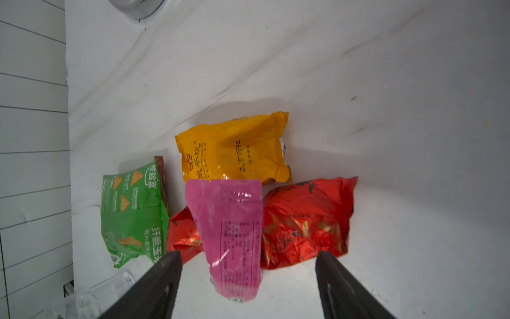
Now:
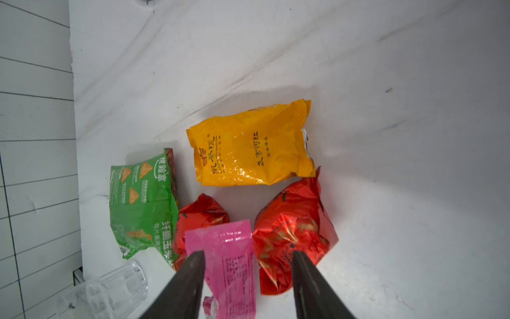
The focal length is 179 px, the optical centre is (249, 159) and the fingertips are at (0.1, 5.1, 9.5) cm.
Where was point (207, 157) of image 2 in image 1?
[193, 162]
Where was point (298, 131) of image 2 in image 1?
[276, 140]
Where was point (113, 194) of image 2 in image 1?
[104, 203]
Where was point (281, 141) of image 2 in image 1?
[261, 149]
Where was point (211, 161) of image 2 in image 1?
[196, 166]
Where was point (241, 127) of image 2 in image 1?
[225, 135]
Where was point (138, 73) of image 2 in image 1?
[130, 86]
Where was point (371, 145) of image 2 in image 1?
[341, 148]
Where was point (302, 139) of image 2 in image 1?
[281, 148]
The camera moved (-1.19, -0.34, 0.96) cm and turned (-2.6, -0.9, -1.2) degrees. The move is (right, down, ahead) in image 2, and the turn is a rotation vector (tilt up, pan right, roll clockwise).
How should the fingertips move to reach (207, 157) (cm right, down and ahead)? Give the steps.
In image 1: (193, 162)
Lens distortion: small
Without the rotation = (193, 162) rotated by (2.6, 0.9, 1.2) degrees = (196, 153)
Parallax in x = 196 - 207 = -11 px
Pixels from centre = 196 - 249 = -53 px
Depth = (focal length · move right - pixels from centre · move ahead) / parallax = (179 · (-1.19) - (-53) · 0.96) / (-11) = (-213.01 - (-50.88)) / (-11) = -162.13 / (-11) = 14.7 cm
Right of the camera = (x - centre x) · depth / focal length = (207 - 249) · 14.7 / 179 = -3.4 cm
Down from the camera = (y - centre y) · depth / focal length = (157 - 159) · 14.7 / 179 = -0.2 cm
Offset = (right, down, depth) - fingertips = (-3.4, -0.2, 14.7) - (0.1, 5.1, 9.5) = (-3.5, -5.3, 5.2) cm
Between the fingers? no
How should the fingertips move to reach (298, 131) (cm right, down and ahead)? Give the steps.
In image 1: (276, 140)
Lens distortion: small
Without the rotation = (276, 140) rotated by (2.6, 0.9, 1.2) degrees = (280, 132)
Parallax in x = 280 - 298 = -18 px
Pixels from centre = 280 - 249 = 31 px
Depth = (focal length · move right - pixels from centre · move ahead) / parallax = (179 · (-1.19) - 31 · 0.96) / (-18) = (-213.01 - 29.76) / (-18) = -242.77 / (-18) = 13.5 cm
Right of the camera = (x - centre x) · depth / focal length = (298 - 249) · 13.5 / 179 = 3.7 cm
Down from the camera = (y - centre y) · depth / focal length = (131 - 159) · 13.5 / 179 = -2.1 cm
Offset = (right, down, depth) - fingertips = (3.7, -2.1, 13.5) - (0.1, 5.1, 9.5) = (3.6, -7.2, 4.0) cm
Between the fingers? no
